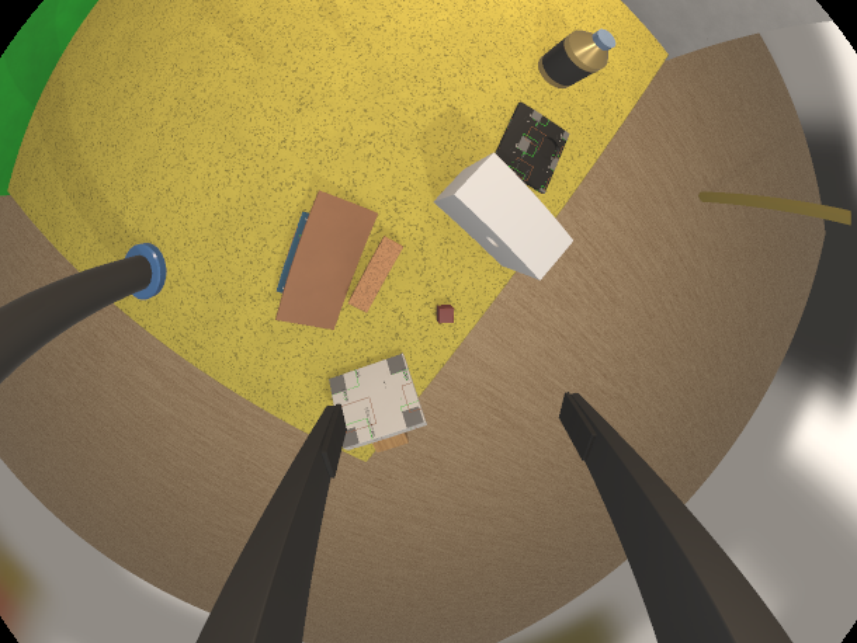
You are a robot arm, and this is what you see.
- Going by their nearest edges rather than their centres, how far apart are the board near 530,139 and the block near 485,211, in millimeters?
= 35
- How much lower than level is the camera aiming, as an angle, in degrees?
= 70
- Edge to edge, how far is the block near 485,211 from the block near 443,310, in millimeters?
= 95
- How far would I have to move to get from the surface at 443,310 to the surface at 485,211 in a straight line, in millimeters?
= 171
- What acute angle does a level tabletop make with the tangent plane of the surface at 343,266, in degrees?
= 26
